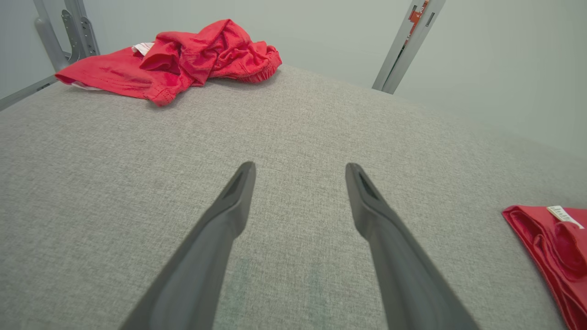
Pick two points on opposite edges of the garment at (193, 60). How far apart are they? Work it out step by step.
Real span ≈ 22.3 cm
Endpoints: (87, 87), (266, 43)
Span in pixels = sqrt((266 - 87)^2 + (87 - 43)^2) = 184 px
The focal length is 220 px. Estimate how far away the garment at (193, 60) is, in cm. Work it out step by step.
Depth = focal length * real span / span in pixels = 220 * 22.3 / 184 = 26.7 cm
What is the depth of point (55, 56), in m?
0.643
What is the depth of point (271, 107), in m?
0.274
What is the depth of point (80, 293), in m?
0.120
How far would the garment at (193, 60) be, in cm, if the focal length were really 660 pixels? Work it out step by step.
Depth = focal length * real span / span in pixels = 660 * 22.3 / 184 = 80.0 cm
